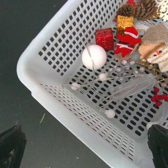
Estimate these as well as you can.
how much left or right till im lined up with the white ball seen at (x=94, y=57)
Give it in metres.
0.015 metres to the right
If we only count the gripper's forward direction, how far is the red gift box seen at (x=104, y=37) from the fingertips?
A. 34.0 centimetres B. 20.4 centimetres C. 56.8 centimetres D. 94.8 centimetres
B. 20.4 centimetres
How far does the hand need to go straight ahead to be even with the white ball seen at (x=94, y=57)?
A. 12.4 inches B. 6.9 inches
B. 6.9 inches
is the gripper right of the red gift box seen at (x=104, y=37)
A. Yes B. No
B. No
